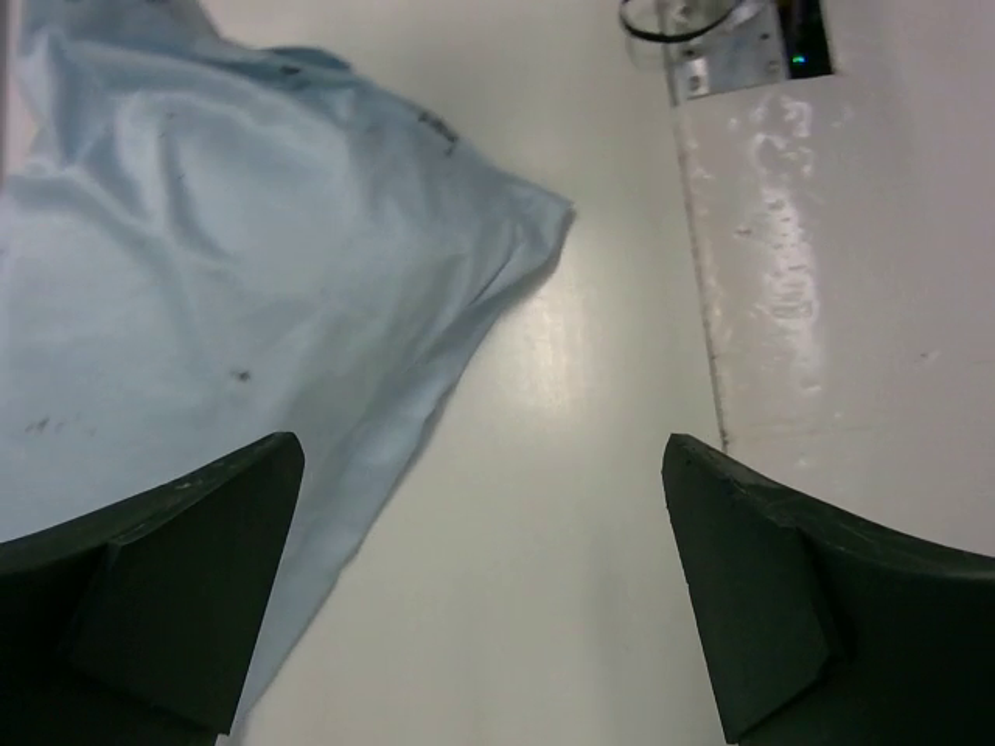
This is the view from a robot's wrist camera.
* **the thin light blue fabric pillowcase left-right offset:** Left: 0.113 m.
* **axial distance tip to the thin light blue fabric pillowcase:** 0.235 m.
